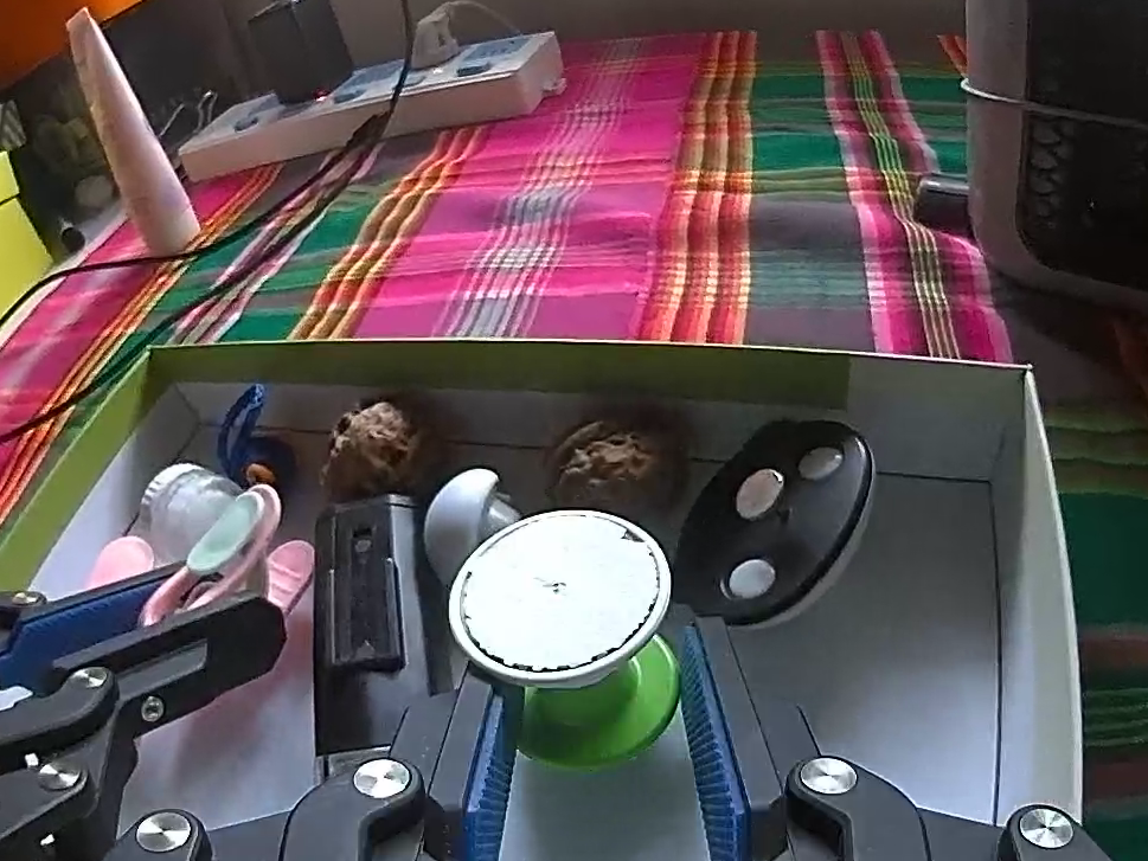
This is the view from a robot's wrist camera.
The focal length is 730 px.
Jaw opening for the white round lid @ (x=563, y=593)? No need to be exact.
3 cm
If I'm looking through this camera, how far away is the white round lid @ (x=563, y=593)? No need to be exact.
11 cm
